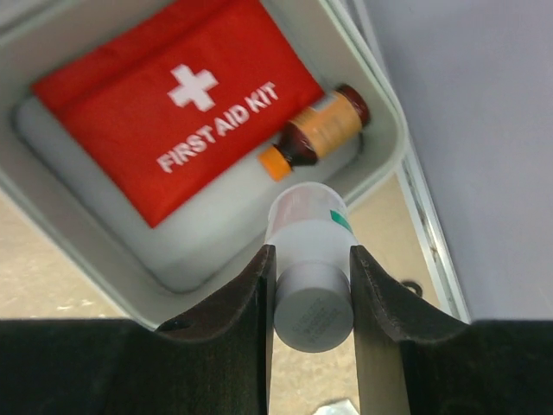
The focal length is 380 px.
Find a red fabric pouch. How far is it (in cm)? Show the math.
Pixel: (175, 98)
Edges: (132, 29), (235, 161)
Span in the image = √((235 − 132)² + (161 − 29)²) = 167 px
True span ≈ 12.8 cm
Distance from the camera = focal length × true span / span in the image = 380 × 12.8 / 167 = 29.1 cm
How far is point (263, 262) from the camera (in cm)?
12.3
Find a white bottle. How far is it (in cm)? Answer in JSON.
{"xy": [313, 239], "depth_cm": 14.8}
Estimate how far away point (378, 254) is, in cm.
39.4
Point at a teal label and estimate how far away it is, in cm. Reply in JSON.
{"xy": [338, 218], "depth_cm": 17.0}
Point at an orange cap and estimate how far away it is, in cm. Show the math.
Pixel: (272, 159)
Edges: (265, 151), (284, 177)
Span in the image = √((284 − 265)² + (177 − 151)²) = 32 px
True span ≈ 2.6 cm
Distance from the camera = focal length × true span / span in the image = 380 × 2.6 / 32 = 30.9 cm
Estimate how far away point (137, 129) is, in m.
0.294
